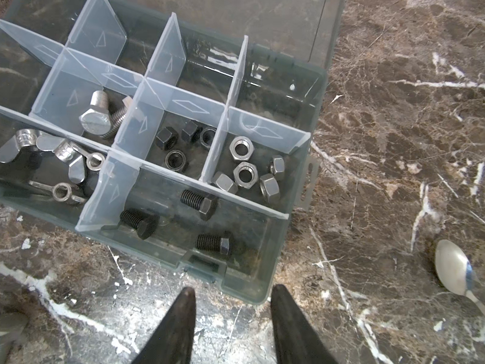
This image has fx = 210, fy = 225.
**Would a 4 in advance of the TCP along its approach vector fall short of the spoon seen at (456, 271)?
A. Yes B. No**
B. No

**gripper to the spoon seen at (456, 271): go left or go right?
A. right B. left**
A. right

